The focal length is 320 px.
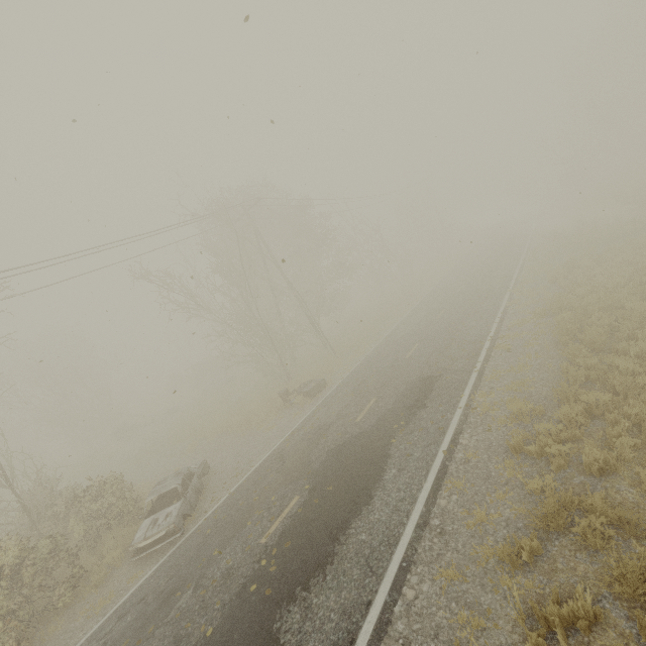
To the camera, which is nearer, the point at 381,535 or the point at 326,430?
the point at 381,535

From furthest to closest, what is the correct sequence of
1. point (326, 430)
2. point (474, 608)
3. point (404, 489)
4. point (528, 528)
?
1. point (326, 430)
2. point (404, 489)
3. point (528, 528)
4. point (474, 608)

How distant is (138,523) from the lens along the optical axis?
475 inches

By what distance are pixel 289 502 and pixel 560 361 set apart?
9.17m

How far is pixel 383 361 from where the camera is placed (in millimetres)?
16484

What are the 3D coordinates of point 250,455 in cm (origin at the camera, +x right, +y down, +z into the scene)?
(-313, 575, 1399)

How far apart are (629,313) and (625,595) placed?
9438mm

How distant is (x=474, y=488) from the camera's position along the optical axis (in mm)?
7059

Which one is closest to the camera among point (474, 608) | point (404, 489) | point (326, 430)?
point (474, 608)

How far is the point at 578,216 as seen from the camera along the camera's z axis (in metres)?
26.3

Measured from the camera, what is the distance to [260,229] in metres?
29.9

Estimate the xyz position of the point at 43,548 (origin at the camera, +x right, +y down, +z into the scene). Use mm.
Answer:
(-8654, 6995, 10016)

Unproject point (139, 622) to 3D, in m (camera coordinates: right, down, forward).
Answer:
(-4.30, 7.03, 7.58)

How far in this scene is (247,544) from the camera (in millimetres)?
8305

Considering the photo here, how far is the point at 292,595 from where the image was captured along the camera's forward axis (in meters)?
6.38

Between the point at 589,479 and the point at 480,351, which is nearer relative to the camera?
the point at 589,479

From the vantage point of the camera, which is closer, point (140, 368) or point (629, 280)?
point (629, 280)

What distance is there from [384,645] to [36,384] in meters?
34.8

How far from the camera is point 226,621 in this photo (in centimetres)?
648

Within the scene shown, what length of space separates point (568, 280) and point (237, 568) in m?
16.8

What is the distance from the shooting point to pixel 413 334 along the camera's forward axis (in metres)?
18.4

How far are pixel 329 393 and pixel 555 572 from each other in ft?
38.4
